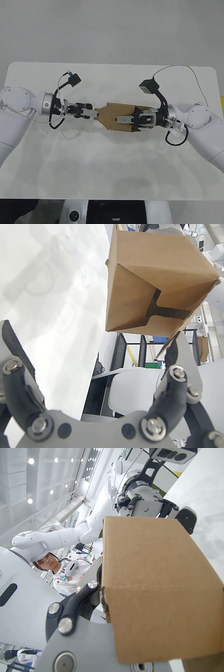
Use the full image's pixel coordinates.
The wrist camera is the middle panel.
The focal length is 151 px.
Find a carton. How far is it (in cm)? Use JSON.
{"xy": [154, 282], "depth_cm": 12.0}
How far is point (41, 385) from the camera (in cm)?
25.7
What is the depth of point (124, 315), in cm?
15.5
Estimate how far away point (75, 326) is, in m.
0.37
